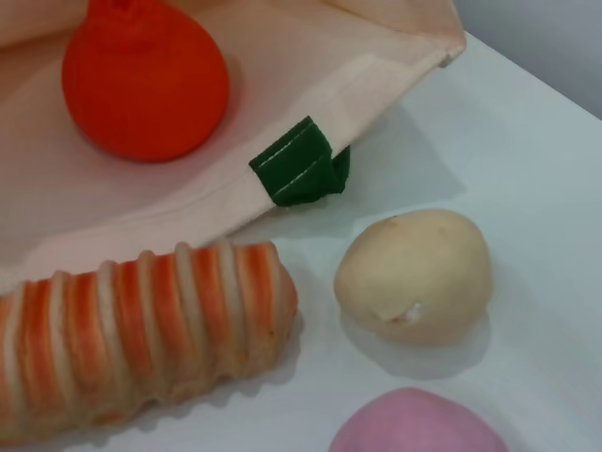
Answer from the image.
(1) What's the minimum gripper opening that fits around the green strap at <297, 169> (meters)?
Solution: 0.035 meters
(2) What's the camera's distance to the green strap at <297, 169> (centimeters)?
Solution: 26.2 centimeters
